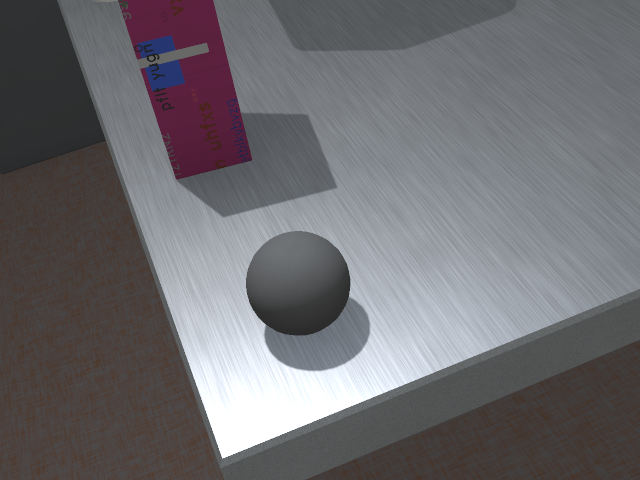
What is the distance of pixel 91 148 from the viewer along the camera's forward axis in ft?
6.59

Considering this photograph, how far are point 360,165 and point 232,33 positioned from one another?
168mm

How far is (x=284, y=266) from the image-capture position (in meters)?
0.31

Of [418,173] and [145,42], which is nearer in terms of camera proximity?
[145,42]

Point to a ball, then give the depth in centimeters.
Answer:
[298, 283], 31.1 centimeters

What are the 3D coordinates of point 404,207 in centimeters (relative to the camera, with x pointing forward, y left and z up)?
(38.6, -3.8, 1.4)

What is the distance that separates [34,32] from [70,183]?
32.9 cm

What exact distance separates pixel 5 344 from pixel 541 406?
0.94 m

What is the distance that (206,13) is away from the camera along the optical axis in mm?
376

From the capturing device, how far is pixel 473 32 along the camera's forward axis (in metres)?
0.49

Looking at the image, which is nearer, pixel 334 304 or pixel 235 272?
pixel 334 304

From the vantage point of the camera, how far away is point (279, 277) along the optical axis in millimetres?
312

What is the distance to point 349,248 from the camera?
1.217ft

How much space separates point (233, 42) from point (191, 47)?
5.72 inches

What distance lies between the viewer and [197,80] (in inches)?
15.55

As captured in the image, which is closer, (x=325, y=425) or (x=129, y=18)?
(x=325, y=425)

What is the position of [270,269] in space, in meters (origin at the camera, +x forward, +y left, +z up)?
(0.314, 0.018, -0.011)

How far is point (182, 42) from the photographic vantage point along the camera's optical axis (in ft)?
1.25
